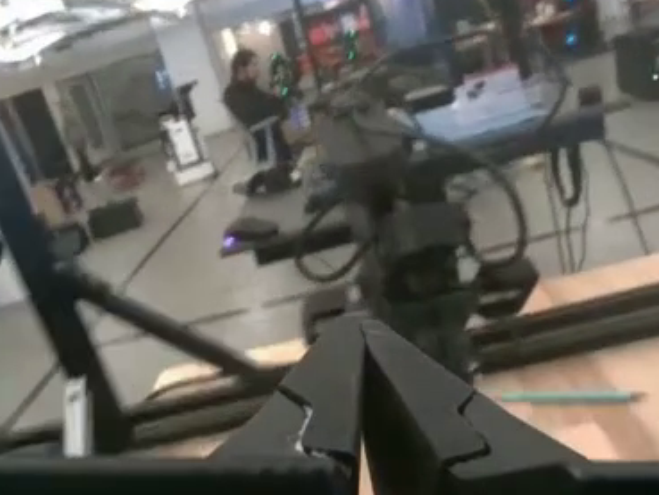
Operator: Depth-wise, point (6, 444) or point (447, 124): which comes first?
Robot: point (6, 444)
Operator: Has point (131, 15) got more than 600 cm of space between it and the camera?
Robot: no
Operator: Point (158, 159): less than 300 cm from camera?
Robot: no
Operator: Give an estimate of the distance between point (6, 444) and point (642, 70).
Robot: 461 cm
Operator: Compute the depth of point (247, 61) in camera coordinates.
Robot: 414 cm
